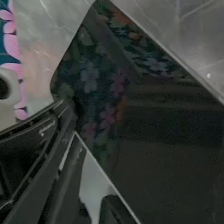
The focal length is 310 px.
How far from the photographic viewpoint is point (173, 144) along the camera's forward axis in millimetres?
142

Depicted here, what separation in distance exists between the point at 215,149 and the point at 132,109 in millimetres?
52

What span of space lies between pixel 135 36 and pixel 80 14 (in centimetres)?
20.7

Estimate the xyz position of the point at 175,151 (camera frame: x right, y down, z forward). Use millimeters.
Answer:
(30, 17, 141)

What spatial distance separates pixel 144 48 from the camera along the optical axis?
6.54 inches

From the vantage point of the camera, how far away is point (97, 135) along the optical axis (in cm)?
18.1

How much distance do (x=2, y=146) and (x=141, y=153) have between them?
10.3 centimetres

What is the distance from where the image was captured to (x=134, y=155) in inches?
6.23

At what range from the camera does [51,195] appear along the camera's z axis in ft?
0.69

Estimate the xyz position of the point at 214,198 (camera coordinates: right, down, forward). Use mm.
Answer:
(42, 34, 123)

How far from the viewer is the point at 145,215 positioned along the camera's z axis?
0.482 ft

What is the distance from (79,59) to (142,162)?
0.262 ft

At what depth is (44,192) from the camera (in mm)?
202

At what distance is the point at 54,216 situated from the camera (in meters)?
0.21

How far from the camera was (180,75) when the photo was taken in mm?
146

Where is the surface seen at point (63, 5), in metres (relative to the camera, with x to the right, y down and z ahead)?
(-0.052, -0.119, 0.398)

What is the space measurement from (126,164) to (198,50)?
102mm
